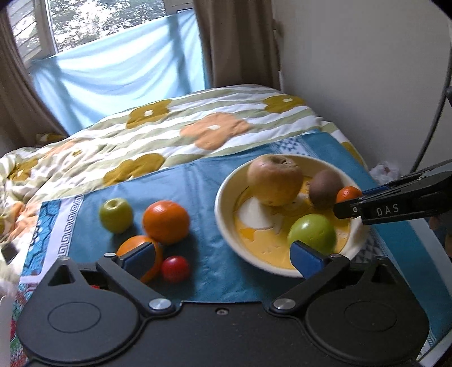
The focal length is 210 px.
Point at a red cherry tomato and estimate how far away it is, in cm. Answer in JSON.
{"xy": [175, 269], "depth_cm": 21.7}
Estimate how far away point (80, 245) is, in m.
0.279
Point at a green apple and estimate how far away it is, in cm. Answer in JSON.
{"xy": [115, 213], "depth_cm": 26.4}
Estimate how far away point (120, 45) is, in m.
1.048
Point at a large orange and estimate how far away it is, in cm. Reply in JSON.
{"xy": [165, 219], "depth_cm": 24.2}
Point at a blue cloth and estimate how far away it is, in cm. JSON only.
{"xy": [143, 64], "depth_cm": 120.1}
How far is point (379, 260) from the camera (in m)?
0.079
